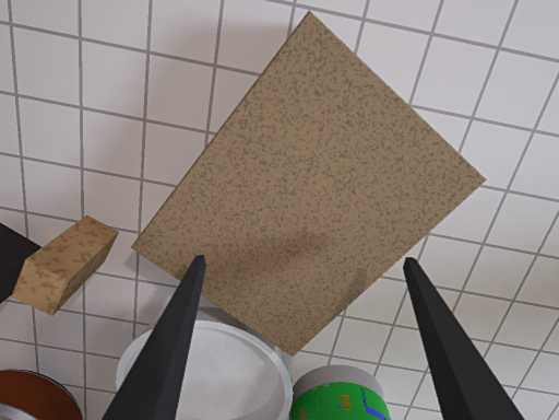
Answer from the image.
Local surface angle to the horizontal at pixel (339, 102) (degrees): 0
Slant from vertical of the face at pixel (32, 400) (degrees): 0
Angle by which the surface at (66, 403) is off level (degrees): 90
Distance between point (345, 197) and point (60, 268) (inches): 5.4
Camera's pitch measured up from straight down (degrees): 22
